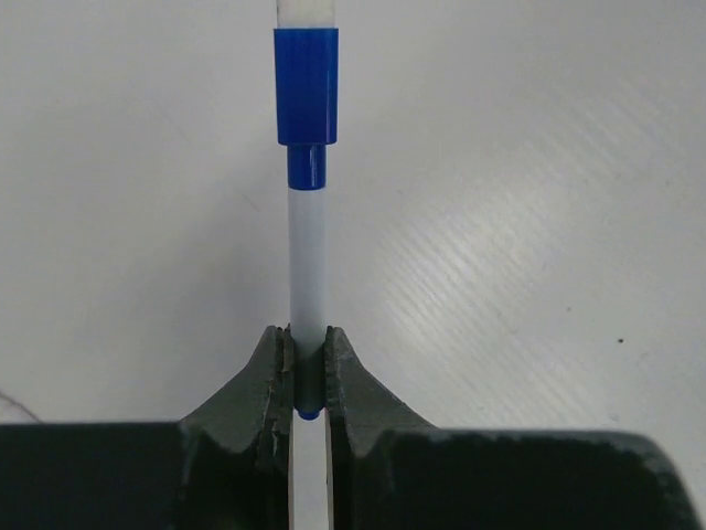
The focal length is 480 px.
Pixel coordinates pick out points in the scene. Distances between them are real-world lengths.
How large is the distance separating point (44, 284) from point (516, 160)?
0.216m

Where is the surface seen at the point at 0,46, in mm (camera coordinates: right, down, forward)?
(-164, -102, 210)

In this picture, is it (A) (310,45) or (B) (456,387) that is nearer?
(A) (310,45)

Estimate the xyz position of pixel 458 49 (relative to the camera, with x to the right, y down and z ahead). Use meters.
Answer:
(0.045, -0.092, 0.209)

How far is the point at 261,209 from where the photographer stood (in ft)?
0.682

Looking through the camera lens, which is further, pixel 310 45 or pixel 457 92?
pixel 457 92

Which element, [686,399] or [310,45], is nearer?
[310,45]

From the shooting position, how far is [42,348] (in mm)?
207

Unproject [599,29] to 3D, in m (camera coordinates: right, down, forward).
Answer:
(0.104, -0.099, 0.209)

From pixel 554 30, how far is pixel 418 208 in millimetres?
95

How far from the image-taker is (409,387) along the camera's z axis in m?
0.207

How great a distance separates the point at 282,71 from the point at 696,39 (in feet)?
0.659

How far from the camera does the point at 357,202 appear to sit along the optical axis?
0.682 feet

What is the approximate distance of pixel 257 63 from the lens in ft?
0.685

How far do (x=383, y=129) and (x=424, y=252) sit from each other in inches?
2.18

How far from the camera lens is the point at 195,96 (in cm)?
20.9

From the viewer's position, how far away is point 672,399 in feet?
0.679

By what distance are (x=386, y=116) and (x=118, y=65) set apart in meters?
0.123

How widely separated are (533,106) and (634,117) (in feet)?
0.138

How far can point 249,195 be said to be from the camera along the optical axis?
0.682ft

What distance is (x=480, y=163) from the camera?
0.208 metres
